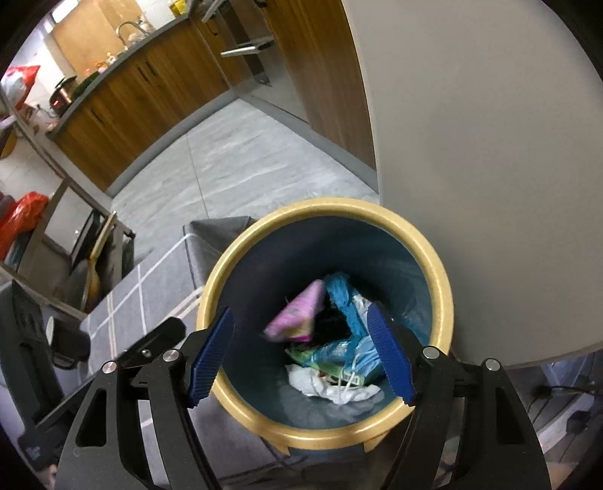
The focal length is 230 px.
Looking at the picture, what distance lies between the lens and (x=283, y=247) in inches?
11.79

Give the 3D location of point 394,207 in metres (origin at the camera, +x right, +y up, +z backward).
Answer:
(0.118, 0.053, -0.277)

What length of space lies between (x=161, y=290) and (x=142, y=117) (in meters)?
1.431

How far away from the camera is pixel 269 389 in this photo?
0.252 metres

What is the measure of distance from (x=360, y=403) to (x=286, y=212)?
254mm

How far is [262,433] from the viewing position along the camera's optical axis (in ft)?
0.507

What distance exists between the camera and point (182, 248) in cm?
35.0

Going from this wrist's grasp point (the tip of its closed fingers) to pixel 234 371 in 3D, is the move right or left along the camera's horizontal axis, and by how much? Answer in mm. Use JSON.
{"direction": "left", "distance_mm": 75}

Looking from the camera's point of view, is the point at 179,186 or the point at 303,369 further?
the point at 179,186

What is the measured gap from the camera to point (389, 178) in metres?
0.247

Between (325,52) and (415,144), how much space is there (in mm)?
307

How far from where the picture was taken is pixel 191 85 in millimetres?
1093

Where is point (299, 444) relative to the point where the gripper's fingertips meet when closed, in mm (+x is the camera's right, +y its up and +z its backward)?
(-4, -125, -13)

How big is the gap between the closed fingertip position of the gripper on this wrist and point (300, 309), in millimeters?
164

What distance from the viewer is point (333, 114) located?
466 millimetres

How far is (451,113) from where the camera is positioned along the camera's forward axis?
0.364 feet

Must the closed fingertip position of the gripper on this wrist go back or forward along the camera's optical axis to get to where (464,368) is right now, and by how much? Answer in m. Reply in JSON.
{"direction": "back", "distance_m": 0.065}

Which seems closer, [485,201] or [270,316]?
[485,201]

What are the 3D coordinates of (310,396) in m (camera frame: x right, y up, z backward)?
(0.011, -0.210, -0.284)

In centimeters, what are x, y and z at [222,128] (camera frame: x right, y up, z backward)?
(-44.0, 66.9, -110.6)

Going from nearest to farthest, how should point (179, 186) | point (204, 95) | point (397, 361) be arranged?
point (397, 361), point (179, 186), point (204, 95)

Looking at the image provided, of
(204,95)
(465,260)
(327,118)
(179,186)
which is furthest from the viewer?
(204,95)

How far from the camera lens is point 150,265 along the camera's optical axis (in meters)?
0.365

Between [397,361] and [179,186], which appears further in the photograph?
[179,186]

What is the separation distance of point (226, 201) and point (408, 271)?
0.660 m

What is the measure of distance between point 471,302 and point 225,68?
1.521 metres

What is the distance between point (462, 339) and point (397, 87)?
1.159 feet
